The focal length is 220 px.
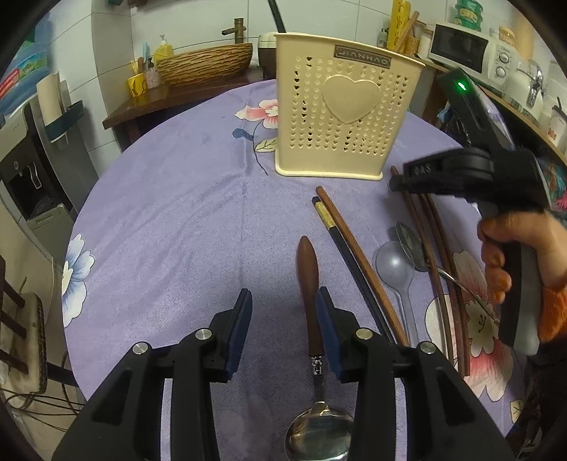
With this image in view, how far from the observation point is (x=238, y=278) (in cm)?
15.9

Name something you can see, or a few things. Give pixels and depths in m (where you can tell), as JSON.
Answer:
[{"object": "microwave", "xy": [460, 50]}, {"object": "cream perforated utensil holder", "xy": [347, 114], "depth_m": 0.175}, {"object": "clear plastic spoon", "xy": [393, 266]}, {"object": "metal spoon", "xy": [410, 241], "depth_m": 0.169}, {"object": "wooden handle", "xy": [308, 280], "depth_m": 0.155}, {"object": "black chopstick", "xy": [349, 257], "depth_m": 0.170}]

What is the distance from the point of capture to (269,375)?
118mm

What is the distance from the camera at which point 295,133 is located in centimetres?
19.6

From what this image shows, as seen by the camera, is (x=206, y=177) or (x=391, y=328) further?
(x=206, y=177)

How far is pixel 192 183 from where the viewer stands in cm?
22.3

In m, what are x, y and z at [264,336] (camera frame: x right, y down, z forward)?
(-0.013, 0.065, 0.134)

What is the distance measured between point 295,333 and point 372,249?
9.9cm

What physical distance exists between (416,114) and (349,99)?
1152 mm

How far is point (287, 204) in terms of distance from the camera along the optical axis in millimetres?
208

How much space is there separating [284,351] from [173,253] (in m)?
0.120

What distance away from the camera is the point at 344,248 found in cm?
17.5

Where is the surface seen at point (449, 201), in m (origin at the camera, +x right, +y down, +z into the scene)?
(0.227, -0.050, 0.231)

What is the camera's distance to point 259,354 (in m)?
0.126

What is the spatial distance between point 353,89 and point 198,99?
24.47 inches

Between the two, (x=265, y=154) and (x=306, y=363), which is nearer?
(x=306, y=363)

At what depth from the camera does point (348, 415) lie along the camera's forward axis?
0.099 m

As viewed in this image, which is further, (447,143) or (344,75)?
(447,143)
